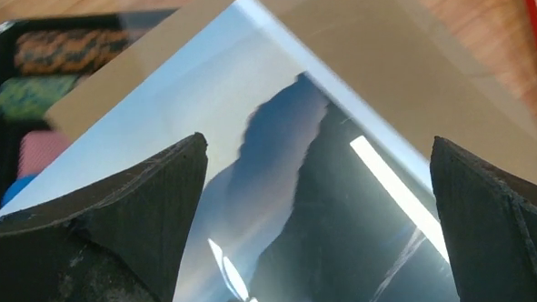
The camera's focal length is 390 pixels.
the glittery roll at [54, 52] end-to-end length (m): 0.10
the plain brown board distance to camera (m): 0.35
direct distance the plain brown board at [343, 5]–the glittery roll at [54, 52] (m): 0.26
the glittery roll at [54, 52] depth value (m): 0.35
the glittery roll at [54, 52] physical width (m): 0.04
